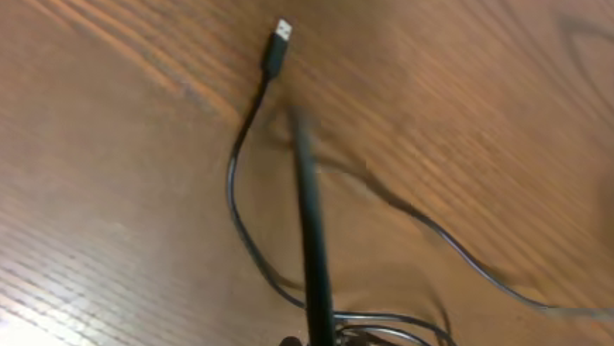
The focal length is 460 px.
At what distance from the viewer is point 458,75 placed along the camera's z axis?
39.3cm

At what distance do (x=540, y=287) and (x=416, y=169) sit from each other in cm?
17.2

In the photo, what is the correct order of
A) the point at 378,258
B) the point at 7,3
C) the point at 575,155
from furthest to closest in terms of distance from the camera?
the point at 575,155, the point at 378,258, the point at 7,3

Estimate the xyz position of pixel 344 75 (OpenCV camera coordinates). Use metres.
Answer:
(0.029, -0.076, 0.361)

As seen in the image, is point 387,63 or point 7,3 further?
point 387,63

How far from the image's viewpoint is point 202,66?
1.075 ft

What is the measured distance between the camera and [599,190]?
1.442 feet

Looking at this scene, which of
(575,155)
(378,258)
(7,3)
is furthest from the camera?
(575,155)

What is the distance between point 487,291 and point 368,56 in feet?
0.751

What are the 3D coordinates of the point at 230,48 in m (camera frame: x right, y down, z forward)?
(-0.054, -0.088, 0.334)

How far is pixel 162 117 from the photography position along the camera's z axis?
0.318 m

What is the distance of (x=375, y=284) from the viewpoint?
0.362 m

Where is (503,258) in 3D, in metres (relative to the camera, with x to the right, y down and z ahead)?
(0.177, 0.077, 0.401)

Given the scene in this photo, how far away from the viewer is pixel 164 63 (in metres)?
0.320

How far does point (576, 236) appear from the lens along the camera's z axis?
16.88 inches

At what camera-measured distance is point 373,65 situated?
369 mm

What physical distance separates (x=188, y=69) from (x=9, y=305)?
190 millimetres

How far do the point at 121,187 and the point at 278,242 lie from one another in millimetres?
114

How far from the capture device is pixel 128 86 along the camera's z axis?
313mm

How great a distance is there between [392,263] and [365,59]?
0.165 m

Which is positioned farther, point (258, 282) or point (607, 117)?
point (607, 117)

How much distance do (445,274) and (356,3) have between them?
0.234 metres

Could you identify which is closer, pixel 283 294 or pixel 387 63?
pixel 283 294
